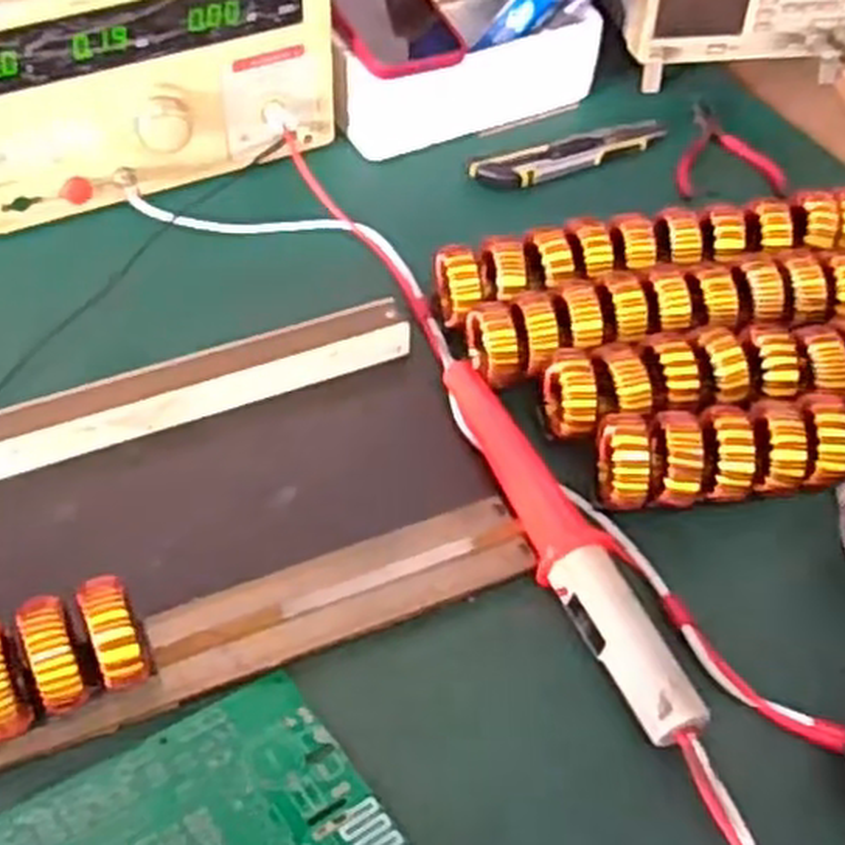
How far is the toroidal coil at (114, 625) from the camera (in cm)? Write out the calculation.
Edges: (94, 577), (130, 685)
Real size ≈ 5.4 cm
Apparent size = √((130 - 94)² + (685 - 577)²) = 114 px
Focal length ≈ 990 px
Depth = focal length · real size / apparent size = 990 · 5.4 / 114 = 46.9 cm
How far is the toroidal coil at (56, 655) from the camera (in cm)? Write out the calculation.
Edges: (34, 597), (68, 710)
Real size ≈ 5.5 cm
Apparent size = √((68 - 34)² + (710 - 597)²) = 118 px
Depth = focal length · real size / apparent size = 990 · 5.5 / 118 = 46.1 cm
